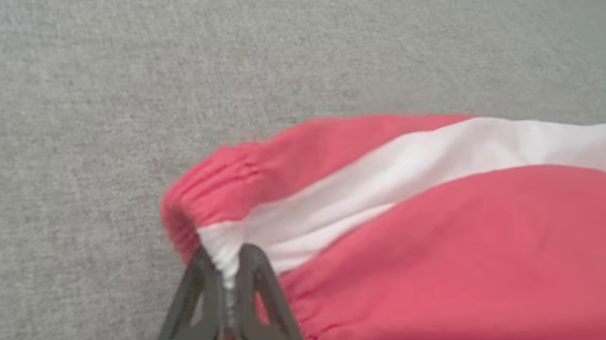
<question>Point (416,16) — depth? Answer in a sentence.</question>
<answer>From the viewpoint of this photo, point (416,16) is 0.250 metres away.</answer>
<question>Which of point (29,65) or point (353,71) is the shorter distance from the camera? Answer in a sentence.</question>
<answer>Between point (29,65) and point (353,71), the one closer to the camera is point (29,65).</answer>
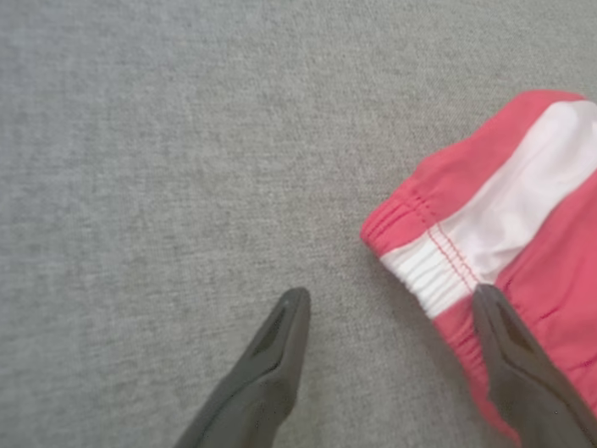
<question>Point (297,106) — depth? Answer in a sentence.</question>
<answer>From the viewpoint of this photo, point (297,106) is 0.137 metres away.</answer>
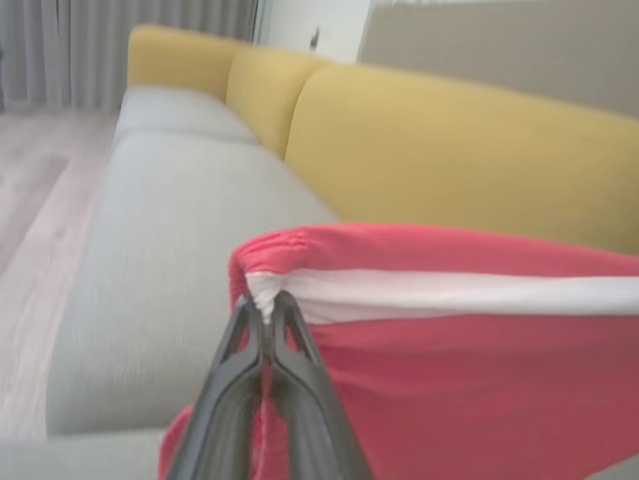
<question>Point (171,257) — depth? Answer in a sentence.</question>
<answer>From the viewpoint of this photo, point (171,257) is 0.564 metres away.</answer>
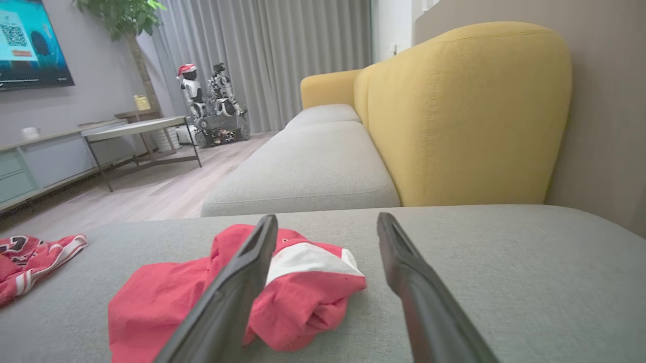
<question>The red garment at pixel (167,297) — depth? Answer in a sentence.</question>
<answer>From the viewpoint of this photo, the red garment at pixel (167,297) is 0.240 metres away.</answer>
